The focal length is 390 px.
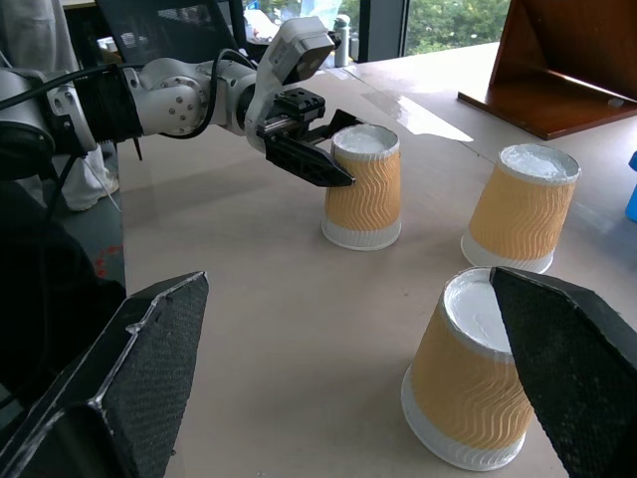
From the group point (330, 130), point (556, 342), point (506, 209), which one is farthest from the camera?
point (330, 130)

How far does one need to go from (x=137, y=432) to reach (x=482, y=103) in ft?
1.984

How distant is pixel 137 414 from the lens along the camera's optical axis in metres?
0.063

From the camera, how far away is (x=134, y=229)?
1.208 feet

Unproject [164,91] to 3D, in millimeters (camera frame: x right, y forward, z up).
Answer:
(-128, 333, 129)

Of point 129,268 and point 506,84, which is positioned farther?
point 506,84

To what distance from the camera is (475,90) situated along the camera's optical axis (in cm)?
59.6

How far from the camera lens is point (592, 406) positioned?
6.5 centimetres

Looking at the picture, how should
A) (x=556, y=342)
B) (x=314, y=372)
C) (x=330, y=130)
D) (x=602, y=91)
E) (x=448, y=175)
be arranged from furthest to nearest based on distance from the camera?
(x=602, y=91), (x=448, y=175), (x=330, y=130), (x=314, y=372), (x=556, y=342)

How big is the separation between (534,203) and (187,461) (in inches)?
10.83

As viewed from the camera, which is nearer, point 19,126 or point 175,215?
point 19,126

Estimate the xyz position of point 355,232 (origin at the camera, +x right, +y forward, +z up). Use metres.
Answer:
(0.036, 0.332, 0.007)

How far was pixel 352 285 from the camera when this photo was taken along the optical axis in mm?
307

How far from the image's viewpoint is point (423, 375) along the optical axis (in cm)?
21.0

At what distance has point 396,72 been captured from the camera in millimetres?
690

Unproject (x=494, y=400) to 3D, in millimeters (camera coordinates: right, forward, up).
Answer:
(83, 178, -73)

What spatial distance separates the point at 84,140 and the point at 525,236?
0.358 meters

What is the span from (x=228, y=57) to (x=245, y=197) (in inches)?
5.29

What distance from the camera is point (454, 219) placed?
0.361 meters

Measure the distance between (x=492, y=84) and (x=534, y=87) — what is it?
63 mm

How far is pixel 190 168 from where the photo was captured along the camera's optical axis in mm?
451

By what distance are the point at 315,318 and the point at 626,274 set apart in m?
0.246

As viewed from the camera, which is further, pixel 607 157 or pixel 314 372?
pixel 607 157
